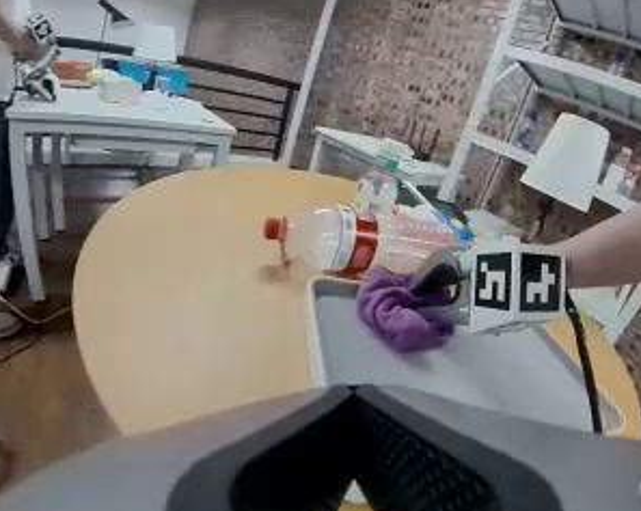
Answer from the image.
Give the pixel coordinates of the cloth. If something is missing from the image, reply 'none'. (404,309)
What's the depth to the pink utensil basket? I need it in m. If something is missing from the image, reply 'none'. none
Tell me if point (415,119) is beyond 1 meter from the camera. Yep
